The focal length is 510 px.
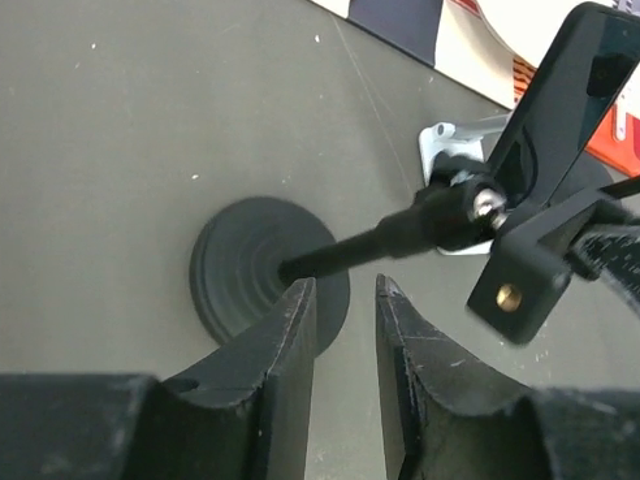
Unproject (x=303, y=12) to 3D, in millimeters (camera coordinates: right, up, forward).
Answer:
(-13, 186, 408)

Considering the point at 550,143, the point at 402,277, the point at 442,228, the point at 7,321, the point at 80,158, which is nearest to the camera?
the point at 442,228

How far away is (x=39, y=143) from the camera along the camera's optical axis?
1.010 ft

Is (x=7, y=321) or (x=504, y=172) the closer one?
(x=7, y=321)

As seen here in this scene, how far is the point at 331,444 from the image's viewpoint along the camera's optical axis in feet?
1.13

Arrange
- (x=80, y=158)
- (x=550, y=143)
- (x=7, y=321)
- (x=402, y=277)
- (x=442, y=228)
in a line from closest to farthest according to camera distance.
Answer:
(x=442, y=228)
(x=7, y=321)
(x=80, y=158)
(x=550, y=143)
(x=402, y=277)

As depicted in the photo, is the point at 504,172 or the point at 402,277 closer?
the point at 504,172

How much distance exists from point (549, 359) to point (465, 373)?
1.359ft

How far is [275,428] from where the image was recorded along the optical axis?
0.219 ft

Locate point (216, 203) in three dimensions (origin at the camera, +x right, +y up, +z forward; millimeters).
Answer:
(-69, 25, 346)

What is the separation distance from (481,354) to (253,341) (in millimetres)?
354

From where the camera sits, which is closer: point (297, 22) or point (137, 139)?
point (137, 139)

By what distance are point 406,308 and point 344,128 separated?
1.001 feet

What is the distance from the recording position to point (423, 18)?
0.46 metres

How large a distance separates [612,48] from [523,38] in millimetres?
204

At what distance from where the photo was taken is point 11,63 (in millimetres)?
310

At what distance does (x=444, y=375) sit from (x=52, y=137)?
307 mm

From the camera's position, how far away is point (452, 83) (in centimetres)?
46.1

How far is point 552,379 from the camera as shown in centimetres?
43.8

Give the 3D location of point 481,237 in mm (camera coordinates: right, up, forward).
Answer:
(65, 1, 201)

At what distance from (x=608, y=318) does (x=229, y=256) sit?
37.8cm

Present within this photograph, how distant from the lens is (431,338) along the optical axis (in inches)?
3.80

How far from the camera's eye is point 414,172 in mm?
421
